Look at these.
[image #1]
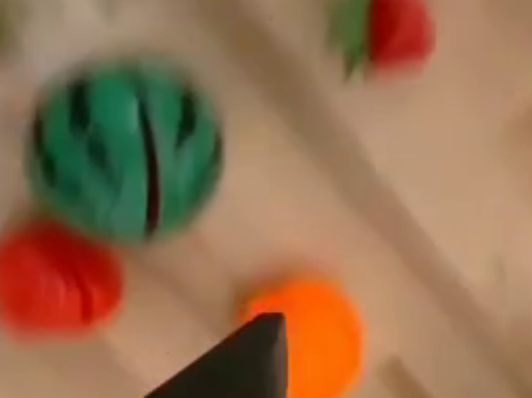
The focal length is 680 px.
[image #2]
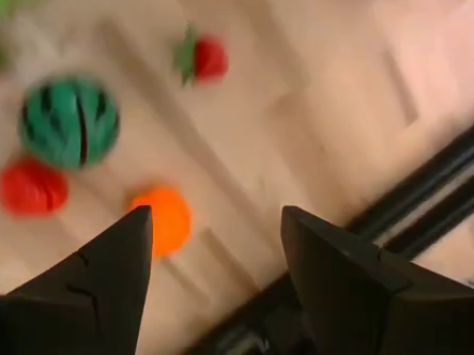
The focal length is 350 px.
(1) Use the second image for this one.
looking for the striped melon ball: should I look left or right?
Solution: left
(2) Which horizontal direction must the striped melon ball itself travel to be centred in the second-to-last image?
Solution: right
